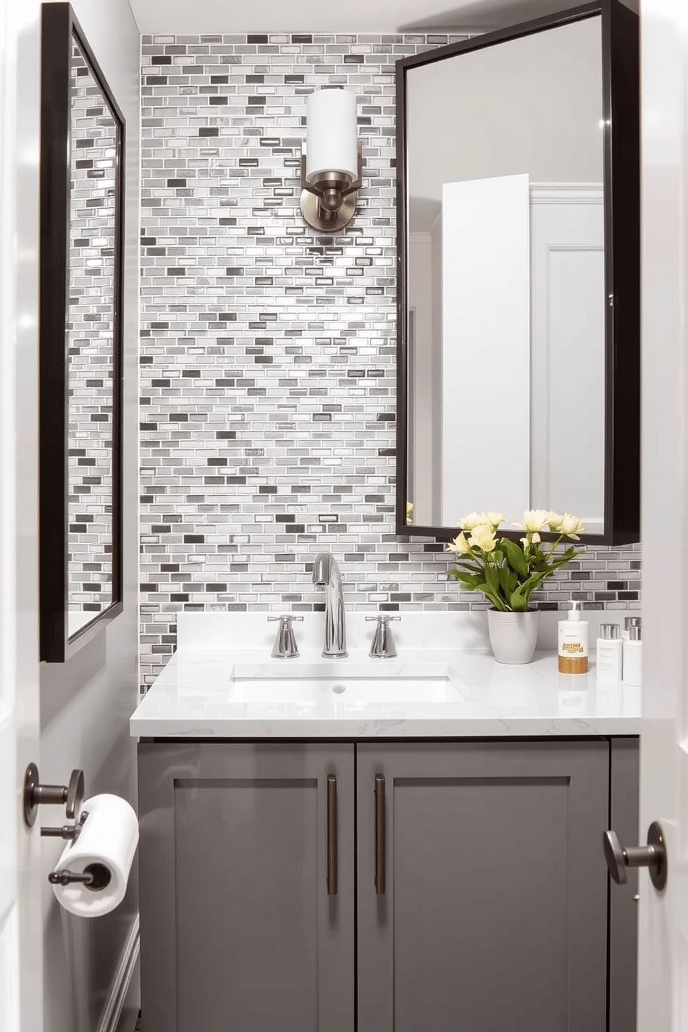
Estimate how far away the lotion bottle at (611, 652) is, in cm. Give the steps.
Edges: (610, 623), (609, 682)
True span ≈ 12.2 cm
Span in pixels = √((610 − 609)² + (682 − 623)²) = 59 px
Focal length ≈ 780 px
Depth = focal length × true span ÷ span in pixels = 780 × 12.2 ÷ 59 = 161.3 cm
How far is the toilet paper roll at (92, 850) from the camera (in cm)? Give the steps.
Edges: (126, 800), (73, 914)
True span ≈ 14.2 cm
Span in pixels = √((126 − 73)² + (914 − 800)²) = 126 px
Depth = focal length × true span ÷ span in pixels = 780 × 14.2 ÷ 126 = 87.9 cm
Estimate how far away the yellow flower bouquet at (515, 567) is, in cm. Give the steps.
Edges: (446, 549), (585, 549)
True span ≈ 31.3 cm
Span in pixels = 585 − 446 = 139 px
Depth = focal length × true span ÷ span in pixels = 780 × 31.3 ÷ 139 = 175.6 cm
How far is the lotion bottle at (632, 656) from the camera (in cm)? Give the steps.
Edges: (632, 618), (632, 685)
True span ≈ 13.8 cm
Span in pixels = 685 − 618 = 67 px
Depth = focal length × true span ÷ span in pixels = 780 × 13.8 ÷ 67 = 160.7 cm
